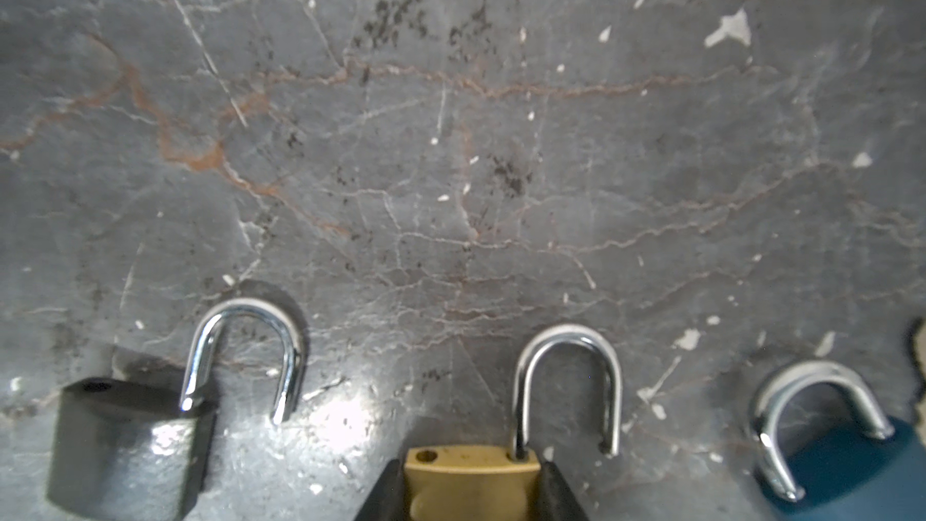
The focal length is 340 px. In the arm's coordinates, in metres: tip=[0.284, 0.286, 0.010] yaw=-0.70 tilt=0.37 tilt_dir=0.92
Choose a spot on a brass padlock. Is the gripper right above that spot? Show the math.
Brass padlock: pixel (470, 483)
Spot straight below the gripper: (467, 477)
Error right in the image ≈ 0.001 m
Error up in the image ≈ 0.005 m
Image right, in the arm's axes = (cos(yaw), sin(yaw)) = (cos(-0.70), sin(-0.70)) = (0.765, -0.644)
Image up, in the arm's axes = (-sin(yaw), cos(yaw)) = (0.644, 0.765)
Move = error right × image right + error up × image up = 0.001 × (0.765, -0.644) + 0.005 × (0.644, 0.765) = (0.004, 0.003) m
New position = tip + move = (0.284, 0.286) + (0.004, 0.003) = (0.288, 0.289) m
Length of the move = √(0.004² + 0.003²) = 0.005 m
Lined up (within 0.02 m)? 0.005 < 0.02, so yes
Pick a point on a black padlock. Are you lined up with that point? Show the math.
Black padlock: pixel (135, 432)
Spot straight below the gripper: (467, 477)
Error right in the image ≈ -0.080 m
Error up in the image ≈ 0.018 m
Image right, in the arm's axes = (cos(yaw), sin(yaw)) = (cos(-0.70), sin(-0.70)) = (0.765, -0.644)
Image up, in the arm's axes = (-sin(yaw), cos(yaw)) = (0.644, 0.765)
Move = error right × image right + error up × image up = -0.080 × (0.765, -0.644) + 0.018 × (0.644, 0.765) = (-0.050, 0.065) m
New position = tip + move = (0.284, 0.286) + (-0.050, 0.065) = (0.234, 0.351) m
Length of the move = √((-0.050)² + 0.065²) = 0.082 m
Lined up (within 0.02 m)? 0.082 ≥ 0.02, so no
